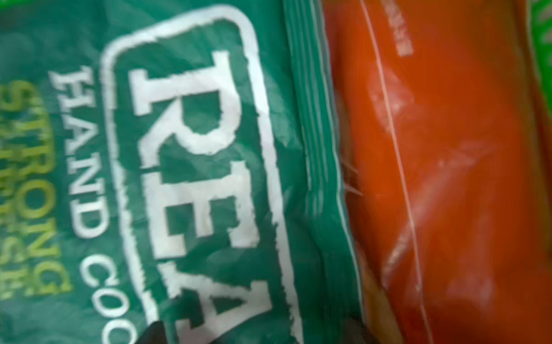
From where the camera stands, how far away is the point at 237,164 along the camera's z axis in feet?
0.330

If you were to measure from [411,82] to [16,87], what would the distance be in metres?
0.140

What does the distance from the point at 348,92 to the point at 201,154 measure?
5.0cm

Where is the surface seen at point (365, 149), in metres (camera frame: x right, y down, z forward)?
(0.026, -0.006, 0.091)

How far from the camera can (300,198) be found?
0.328 ft

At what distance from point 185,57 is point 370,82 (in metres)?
0.060

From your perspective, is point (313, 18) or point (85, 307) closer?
point (313, 18)

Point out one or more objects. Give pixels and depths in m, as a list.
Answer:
- orange bag [463,182]: 0.089 m

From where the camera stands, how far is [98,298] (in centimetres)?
10.9

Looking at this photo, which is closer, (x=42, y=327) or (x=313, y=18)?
(x=313, y=18)

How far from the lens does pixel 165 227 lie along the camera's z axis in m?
0.103

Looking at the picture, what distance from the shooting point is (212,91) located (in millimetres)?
99

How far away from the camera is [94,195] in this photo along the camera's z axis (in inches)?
4.18

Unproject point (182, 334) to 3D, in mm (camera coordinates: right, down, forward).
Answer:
(-33, 52, 103)

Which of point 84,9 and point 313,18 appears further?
point 84,9

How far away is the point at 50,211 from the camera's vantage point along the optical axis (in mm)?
109

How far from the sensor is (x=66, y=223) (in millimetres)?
108

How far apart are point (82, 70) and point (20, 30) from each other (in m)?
0.033
